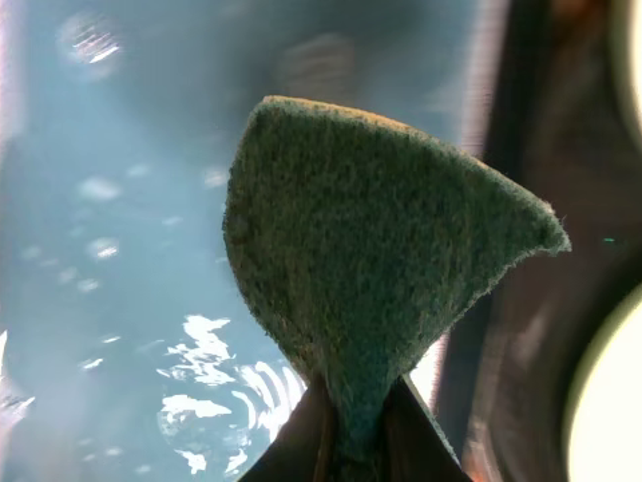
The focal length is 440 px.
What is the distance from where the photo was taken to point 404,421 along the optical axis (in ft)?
0.23

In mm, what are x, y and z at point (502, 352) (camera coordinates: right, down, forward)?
(80, 50, 186)

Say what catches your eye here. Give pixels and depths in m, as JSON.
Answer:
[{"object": "blue tray", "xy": [102, 268], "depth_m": 0.168}, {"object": "folded sponge", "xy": [368, 256], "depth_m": 0.078}]

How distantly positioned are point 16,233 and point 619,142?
0.24 m

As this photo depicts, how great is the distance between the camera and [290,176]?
84 millimetres

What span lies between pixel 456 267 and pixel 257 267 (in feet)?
0.13

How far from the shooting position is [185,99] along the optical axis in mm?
160

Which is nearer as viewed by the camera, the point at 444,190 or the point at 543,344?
the point at 444,190

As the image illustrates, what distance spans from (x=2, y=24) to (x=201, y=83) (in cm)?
6.4

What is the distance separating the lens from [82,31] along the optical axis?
0.15 metres

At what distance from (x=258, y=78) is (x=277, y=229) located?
95mm

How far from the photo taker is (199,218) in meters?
0.17

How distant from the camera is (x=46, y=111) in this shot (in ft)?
0.52

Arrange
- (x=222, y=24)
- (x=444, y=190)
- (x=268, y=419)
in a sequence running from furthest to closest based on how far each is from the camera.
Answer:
(x=268, y=419), (x=222, y=24), (x=444, y=190)

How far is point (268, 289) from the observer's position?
0.09 m

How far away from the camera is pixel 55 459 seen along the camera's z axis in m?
0.18

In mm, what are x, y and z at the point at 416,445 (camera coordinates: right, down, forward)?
(14, 29, 61)

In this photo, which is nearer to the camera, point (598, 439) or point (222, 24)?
point (222, 24)
